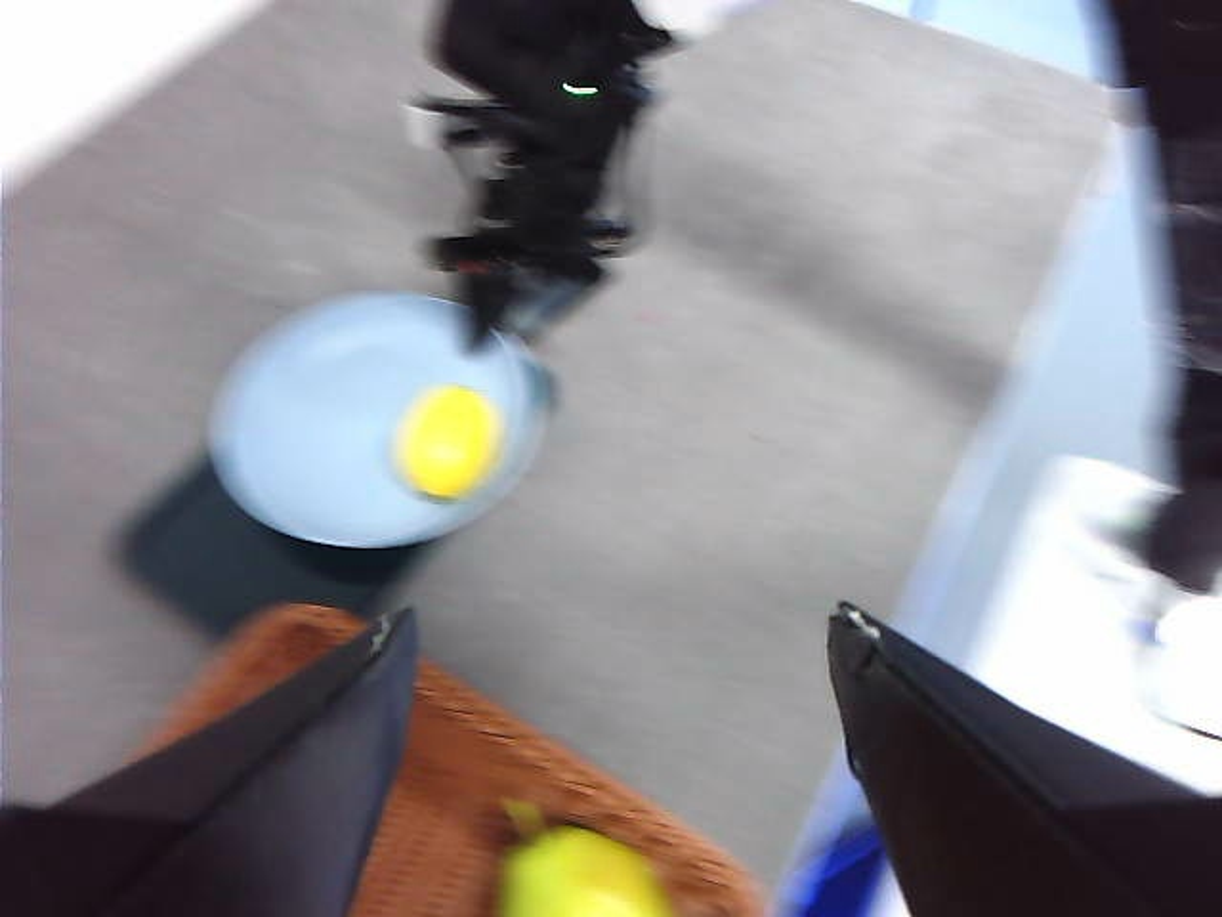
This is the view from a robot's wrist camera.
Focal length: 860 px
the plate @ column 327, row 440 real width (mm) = 237
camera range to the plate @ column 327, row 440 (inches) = 23.3
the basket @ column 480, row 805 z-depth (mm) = 460
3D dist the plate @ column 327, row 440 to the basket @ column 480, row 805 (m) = 0.268
